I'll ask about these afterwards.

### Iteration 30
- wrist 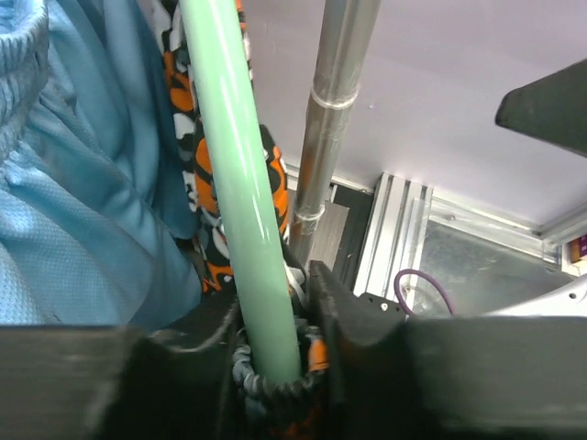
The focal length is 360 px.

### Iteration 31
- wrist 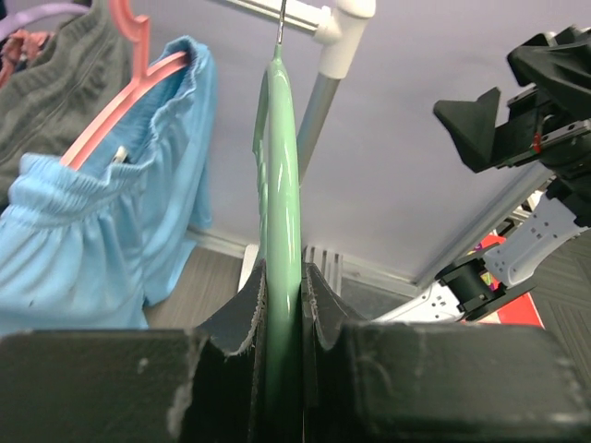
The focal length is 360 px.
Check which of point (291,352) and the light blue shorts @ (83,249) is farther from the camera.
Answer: The light blue shorts @ (83,249)
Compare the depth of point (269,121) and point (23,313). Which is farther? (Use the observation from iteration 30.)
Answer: Point (269,121)
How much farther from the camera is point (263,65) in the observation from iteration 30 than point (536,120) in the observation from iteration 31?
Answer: 15.9 cm
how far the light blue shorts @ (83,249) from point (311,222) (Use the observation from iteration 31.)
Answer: About 54.9 cm
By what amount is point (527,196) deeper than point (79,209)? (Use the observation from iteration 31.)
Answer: About 38.2 cm
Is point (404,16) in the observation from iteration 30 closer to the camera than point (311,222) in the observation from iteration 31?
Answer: Yep
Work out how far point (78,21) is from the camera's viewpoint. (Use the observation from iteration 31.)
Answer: About 34.8 cm
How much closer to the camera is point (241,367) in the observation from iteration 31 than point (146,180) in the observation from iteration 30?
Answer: 27.7 cm
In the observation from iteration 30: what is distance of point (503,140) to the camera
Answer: About 47.0 cm
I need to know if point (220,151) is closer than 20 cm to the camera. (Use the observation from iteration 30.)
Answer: Yep
